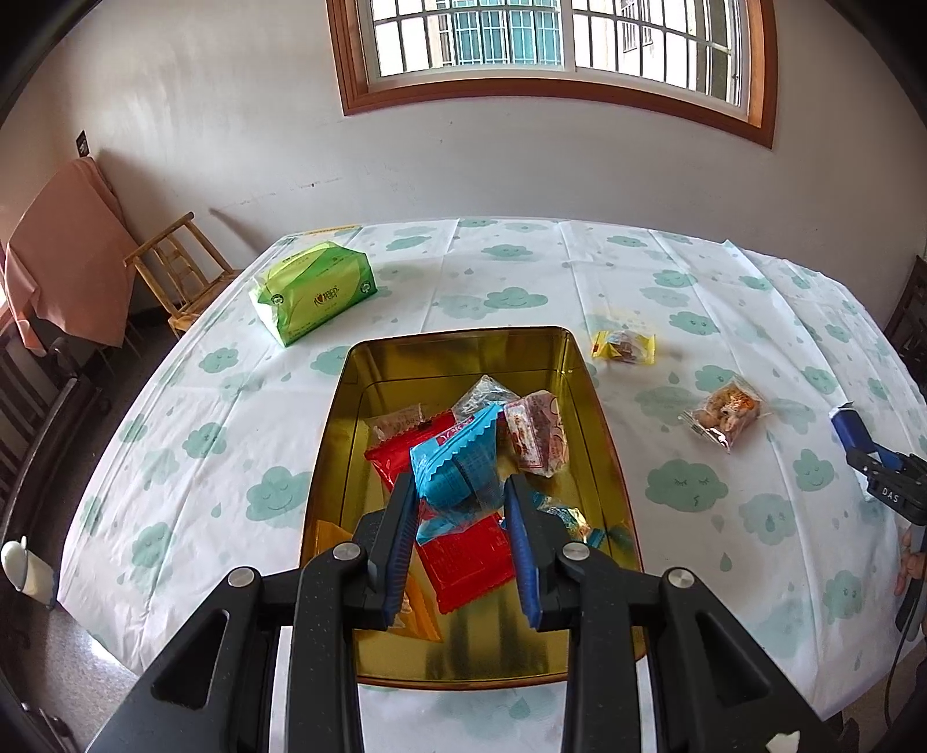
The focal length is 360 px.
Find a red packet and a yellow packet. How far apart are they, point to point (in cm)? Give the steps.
Red packet: pixel (391, 459), depth ≈ 21.2 cm
Yellow packet: pixel (629, 346), depth ≈ 29.2 cm
Gap in the image plane ≈ 20.9 cm
Depth gap = 29.2 - 21.2 = 8.0 cm
Distance = √(gap in the image plane² + depth gap²) = √(20.9² + 8.0²) = 22.4 cm
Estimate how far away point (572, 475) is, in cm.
23.6
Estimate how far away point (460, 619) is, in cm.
17.7
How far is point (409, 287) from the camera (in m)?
0.416
